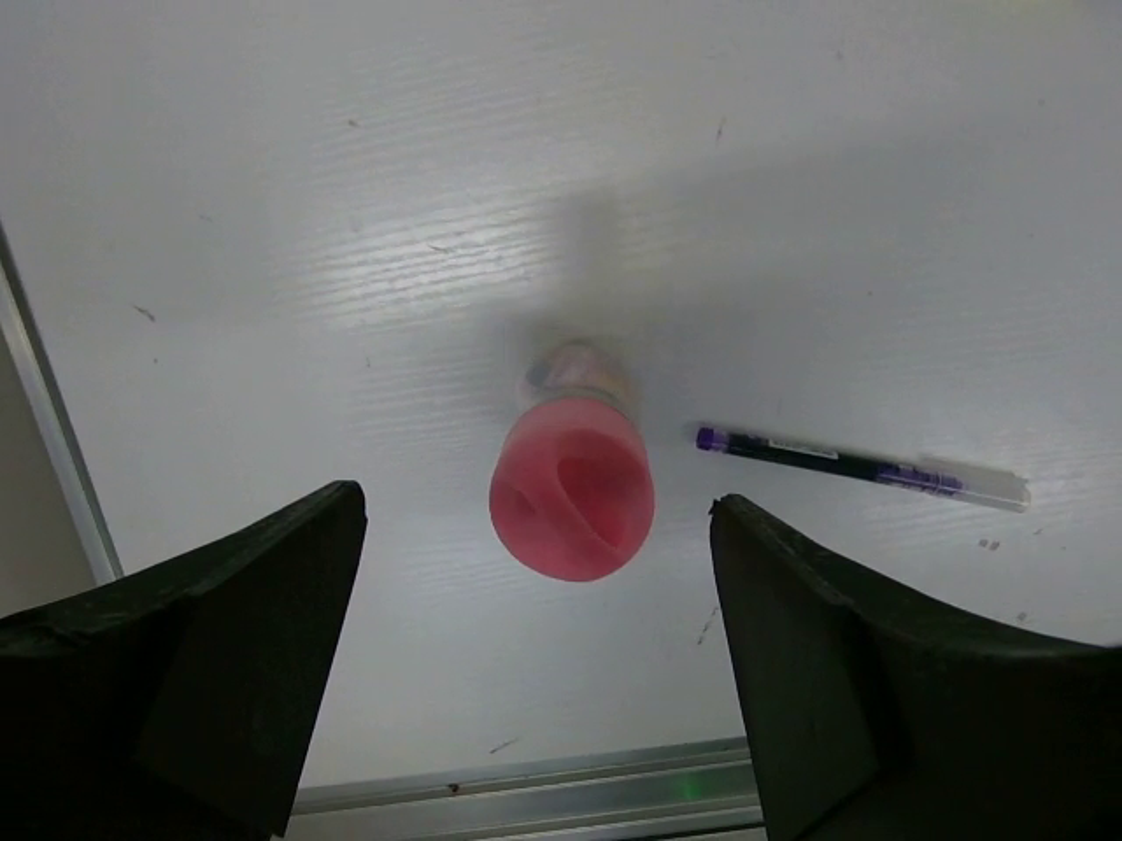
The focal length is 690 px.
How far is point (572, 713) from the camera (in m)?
0.329
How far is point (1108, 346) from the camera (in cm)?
27.8
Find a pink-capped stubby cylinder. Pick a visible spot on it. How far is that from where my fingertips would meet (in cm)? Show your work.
Where the fingertips would meet: pixel (532, 504), depth ≈ 14.9 cm
Pink-capped stubby cylinder: pixel (570, 482), depth ≈ 16.9 cm
Forward = object depth − fingertip depth = 16.9 − 14.9 = 2.0 cm
Right of the fingertips ≈ 0.8 cm
Down from the fingertips ≈ -0.3 cm
Total distance = √(forward² + right² + down²) = √(2.0² + 0.8² + (-0.3)²) = 2.2 cm
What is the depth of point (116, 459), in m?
0.302
